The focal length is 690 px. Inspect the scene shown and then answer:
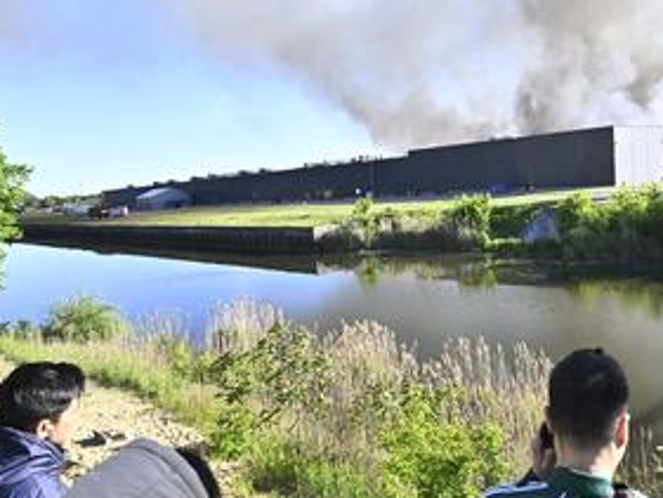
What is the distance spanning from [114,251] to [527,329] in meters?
47.5

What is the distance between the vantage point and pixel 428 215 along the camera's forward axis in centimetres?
3712

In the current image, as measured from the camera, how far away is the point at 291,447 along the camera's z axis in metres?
8.02

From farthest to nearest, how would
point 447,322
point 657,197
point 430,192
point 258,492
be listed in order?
point 430,192, point 657,197, point 447,322, point 258,492

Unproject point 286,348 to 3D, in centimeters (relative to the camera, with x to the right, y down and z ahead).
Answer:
(-53, 129, 912)

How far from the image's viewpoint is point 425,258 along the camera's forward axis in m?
34.1

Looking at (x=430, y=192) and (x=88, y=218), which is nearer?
(x=430, y=192)

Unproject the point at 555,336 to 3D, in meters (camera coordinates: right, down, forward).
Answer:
(5.71, 2.21, 16.83)

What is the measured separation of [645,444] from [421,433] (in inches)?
219

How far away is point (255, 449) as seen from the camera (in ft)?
25.9

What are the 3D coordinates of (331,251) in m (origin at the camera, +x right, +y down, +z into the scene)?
(0.22, 0.16, 40.50)

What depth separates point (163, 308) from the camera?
28407mm

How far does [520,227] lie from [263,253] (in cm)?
1751

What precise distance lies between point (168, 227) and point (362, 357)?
47314 mm

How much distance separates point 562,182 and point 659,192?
20974 millimetres

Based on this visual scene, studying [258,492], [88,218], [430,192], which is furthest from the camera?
[88,218]

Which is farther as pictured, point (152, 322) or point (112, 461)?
point (152, 322)

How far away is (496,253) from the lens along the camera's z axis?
3186 cm

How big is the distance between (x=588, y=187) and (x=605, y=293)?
2375 cm

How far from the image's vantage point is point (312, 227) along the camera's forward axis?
41077 millimetres

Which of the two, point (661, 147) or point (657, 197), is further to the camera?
point (661, 147)

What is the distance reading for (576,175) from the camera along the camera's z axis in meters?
46.7

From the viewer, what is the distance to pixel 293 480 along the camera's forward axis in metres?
7.28
